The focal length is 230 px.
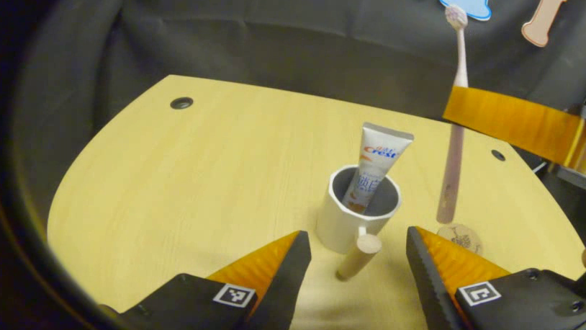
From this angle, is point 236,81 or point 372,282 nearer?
point 372,282

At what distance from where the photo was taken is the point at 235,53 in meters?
0.601

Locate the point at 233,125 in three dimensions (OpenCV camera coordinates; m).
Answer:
(-0.130, -0.091, 0.476)

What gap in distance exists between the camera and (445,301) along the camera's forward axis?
0.061 metres

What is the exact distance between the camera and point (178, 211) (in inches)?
11.81

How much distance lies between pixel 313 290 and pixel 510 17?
0.844m

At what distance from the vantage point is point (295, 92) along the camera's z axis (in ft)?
2.100

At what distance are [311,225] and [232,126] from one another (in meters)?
0.286

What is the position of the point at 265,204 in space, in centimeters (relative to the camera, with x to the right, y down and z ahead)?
(-4.2, 6.6, 33.2)

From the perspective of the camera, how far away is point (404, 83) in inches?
22.77

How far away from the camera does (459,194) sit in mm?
378

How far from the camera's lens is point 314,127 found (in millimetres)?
512

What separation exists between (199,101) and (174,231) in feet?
1.272

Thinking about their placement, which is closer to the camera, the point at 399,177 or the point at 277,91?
the point at 399,177

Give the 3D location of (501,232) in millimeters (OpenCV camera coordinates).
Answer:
(386, 172, 296)

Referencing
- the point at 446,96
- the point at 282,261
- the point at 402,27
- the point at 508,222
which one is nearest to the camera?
the point at 282,261

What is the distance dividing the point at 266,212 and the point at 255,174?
0.085m

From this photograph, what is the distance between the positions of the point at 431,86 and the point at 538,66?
411 millimetres

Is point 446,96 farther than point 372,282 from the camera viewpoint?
Yes

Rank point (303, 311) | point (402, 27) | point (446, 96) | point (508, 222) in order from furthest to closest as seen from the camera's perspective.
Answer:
point (446, 96) > point (402, 27) > point (508, 222) > point (303, 311)

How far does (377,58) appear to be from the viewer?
54.0 centimetres

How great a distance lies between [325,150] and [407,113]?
15.31 inches

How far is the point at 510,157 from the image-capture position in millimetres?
510
